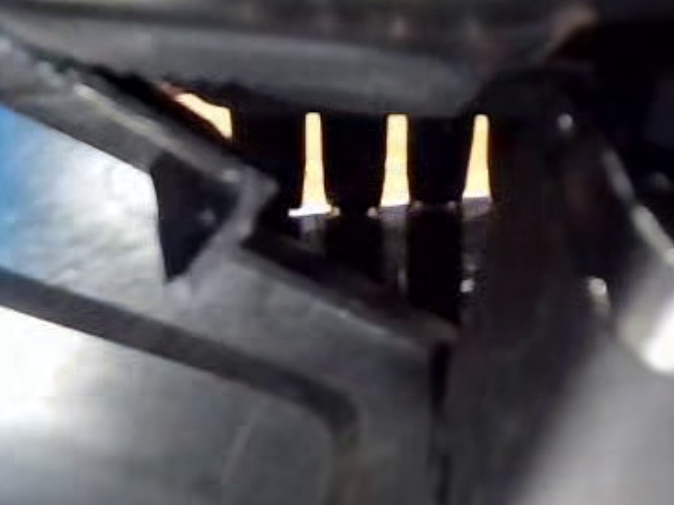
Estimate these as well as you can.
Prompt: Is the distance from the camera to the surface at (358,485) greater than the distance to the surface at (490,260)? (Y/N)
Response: Y.

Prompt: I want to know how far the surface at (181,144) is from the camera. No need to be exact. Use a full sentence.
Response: Along the camera's viewing axis, the surface at (181,144) is 6 centimetres out.

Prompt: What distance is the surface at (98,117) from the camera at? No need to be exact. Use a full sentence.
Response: The distance between the camera and the surface at (98,117) comes out to 6 centimetres.

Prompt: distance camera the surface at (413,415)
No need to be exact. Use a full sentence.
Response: The surface at (413,415) appears at a camera distance of 8 centimetres.

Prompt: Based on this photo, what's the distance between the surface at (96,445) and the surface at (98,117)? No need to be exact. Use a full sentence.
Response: The surface at (96,445) and the surface at (98,117) sit about 5 centimetres from each other.

